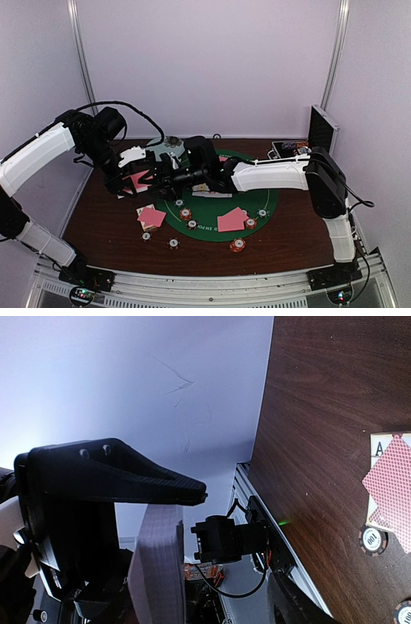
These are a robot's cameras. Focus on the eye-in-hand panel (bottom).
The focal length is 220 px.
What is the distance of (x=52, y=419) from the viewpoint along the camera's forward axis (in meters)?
0.417

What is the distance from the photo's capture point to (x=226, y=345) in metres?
0.407

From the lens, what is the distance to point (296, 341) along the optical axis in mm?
294

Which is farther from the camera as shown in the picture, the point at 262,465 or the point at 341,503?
the point at 262,465

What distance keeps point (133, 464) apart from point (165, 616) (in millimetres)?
88

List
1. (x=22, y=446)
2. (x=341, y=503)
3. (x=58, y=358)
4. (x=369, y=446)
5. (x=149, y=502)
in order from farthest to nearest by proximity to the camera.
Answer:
1. (x=22, y=446)
2. (x=58, y=358)
3. (x=341, y=503)
4. (x=369, y=446)
5. (x=149, y=502)

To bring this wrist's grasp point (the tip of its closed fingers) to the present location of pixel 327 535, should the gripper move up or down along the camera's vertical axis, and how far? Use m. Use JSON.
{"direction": "down", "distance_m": 0.037}

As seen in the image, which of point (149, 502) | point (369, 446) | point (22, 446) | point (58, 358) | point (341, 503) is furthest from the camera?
point (22, 446)

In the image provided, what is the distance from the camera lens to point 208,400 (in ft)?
1.553

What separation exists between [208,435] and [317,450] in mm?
292

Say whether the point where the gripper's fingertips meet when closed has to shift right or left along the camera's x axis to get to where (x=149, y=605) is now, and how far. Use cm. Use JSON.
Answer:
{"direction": "left", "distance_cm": 2.3}

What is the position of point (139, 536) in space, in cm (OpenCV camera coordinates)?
(-2.2, 2.2, 6.6)

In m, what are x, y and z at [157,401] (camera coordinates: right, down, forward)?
(-0.112, -0.147, 0.455)

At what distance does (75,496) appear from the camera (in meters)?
0.088

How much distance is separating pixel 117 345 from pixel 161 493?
1.353ft

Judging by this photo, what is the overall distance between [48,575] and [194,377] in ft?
1.424

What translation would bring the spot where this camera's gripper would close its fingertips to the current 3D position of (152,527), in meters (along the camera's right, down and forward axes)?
(-0.021, -0.034, -0.019)

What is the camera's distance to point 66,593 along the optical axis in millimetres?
109

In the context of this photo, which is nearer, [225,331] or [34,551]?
[34,551]

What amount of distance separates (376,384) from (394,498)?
11.9 cm

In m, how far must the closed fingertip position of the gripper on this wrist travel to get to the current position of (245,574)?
0.517

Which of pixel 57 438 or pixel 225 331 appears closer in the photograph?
pixel 225 331

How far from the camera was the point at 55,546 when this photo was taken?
0.093 m

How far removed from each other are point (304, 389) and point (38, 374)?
53.6 cm

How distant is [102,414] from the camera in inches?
17.47

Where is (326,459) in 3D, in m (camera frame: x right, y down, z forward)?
(0.159, -0.011, 0.264)

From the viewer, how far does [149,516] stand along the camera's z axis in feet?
0.269
